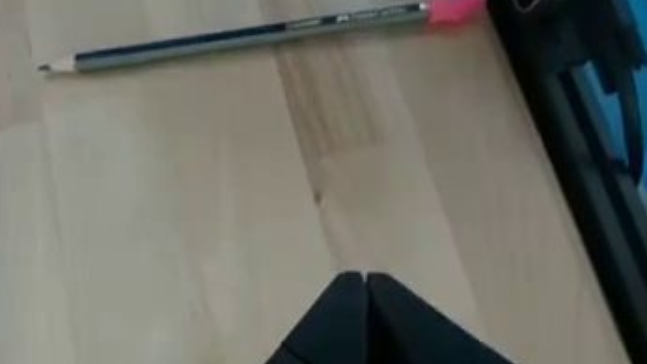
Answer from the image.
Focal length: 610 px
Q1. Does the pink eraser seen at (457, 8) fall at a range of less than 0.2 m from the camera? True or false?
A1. False.

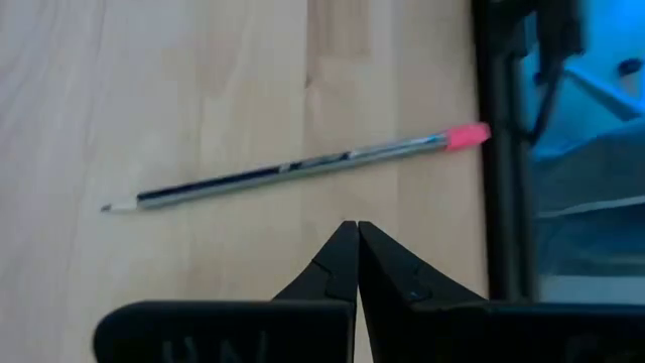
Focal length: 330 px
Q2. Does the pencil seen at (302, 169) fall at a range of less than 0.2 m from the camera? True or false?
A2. True.

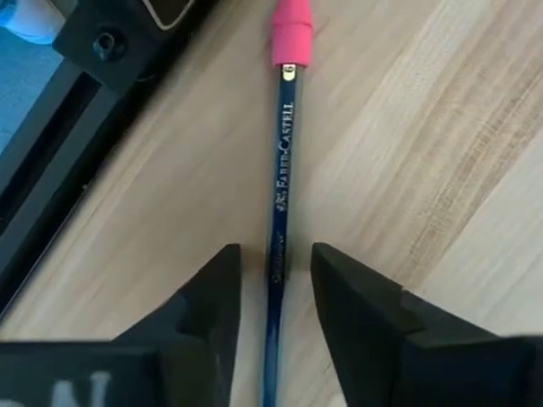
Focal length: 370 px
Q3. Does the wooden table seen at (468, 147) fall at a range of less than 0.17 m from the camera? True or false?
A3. True.

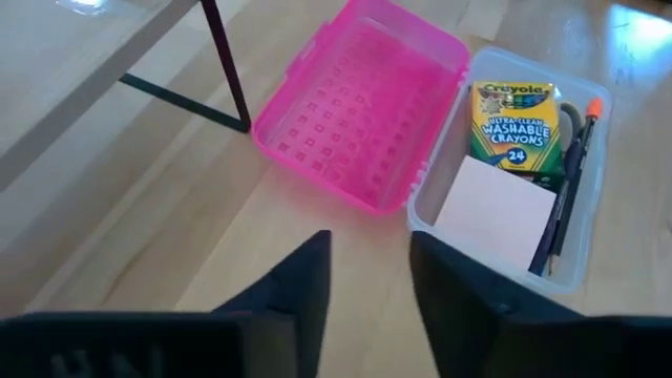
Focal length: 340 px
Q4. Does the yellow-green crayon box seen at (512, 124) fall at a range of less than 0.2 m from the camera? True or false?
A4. False.

